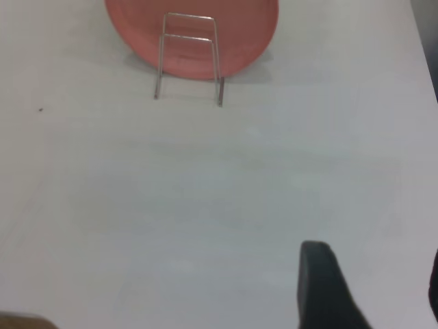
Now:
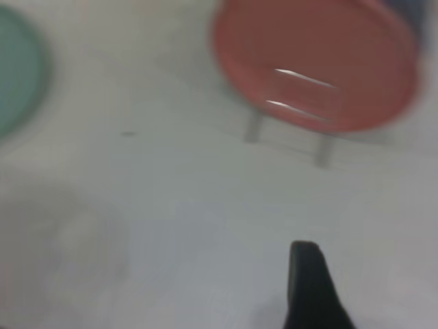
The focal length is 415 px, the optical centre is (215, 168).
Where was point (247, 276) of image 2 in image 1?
[174, 199]
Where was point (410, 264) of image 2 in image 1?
[308, 161]
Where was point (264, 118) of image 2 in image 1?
[164, 79]
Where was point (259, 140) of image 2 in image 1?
[164, 96]
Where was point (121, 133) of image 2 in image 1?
[34, 110]
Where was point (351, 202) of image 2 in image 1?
[250, 127]
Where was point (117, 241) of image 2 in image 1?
[45, 197]
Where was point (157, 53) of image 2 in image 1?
[59, 45]
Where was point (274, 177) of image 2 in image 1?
[182, 120]
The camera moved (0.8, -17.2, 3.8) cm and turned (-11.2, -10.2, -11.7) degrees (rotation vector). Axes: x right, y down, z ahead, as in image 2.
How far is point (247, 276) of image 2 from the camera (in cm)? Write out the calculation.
Match in image 1: (174, 199)
Lens distortion: small
With the camera's turn undone = (174, 199) rotated by (11.2, 10.2, 11.7) degrees = (251, 117)
Parallax in y = 117 - 276 = -159 px
Pixels from centre = 117 - 168 = -51 px
Depth = (focal length · move down - pixels from centre · move ahead) / parallax = (415 · (-17.2) - (-51) · 3.8) / (-159) = (-7138 - (-193.8)) / (-159) = -6944.2 / (-159) = 43.7 cm
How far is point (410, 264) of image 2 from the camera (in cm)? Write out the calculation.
Match in image 1: (308, 161)
Lens distortion: small
With the camera's turn undone = (308, 161) rotated by (11.2, 10.2, 11.7) degrees = (400, 105)
Parallax in y = 105 - 264 = -159 px
Pixels from centre = 105 - 168 = -63 px
Depth = (focal length · move down - pixels from centre · move ahead) / parallax = (415 · (-17.2) - (-63) · 3.8) / (-159) = (-7138 - (-239.4)) / (-159) = -6898.6 / (-159) = 43.4 cm
